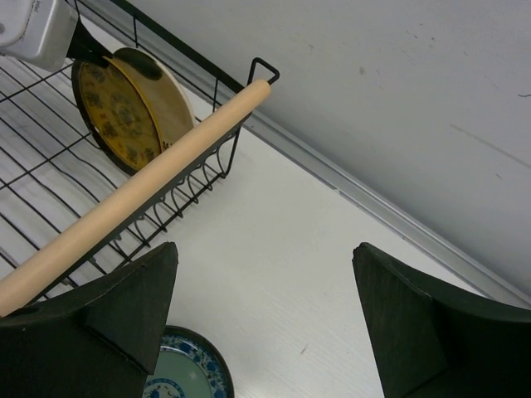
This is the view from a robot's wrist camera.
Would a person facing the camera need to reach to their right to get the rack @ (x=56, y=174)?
Yes.
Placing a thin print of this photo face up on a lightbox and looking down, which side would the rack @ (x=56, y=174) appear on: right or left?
Left.
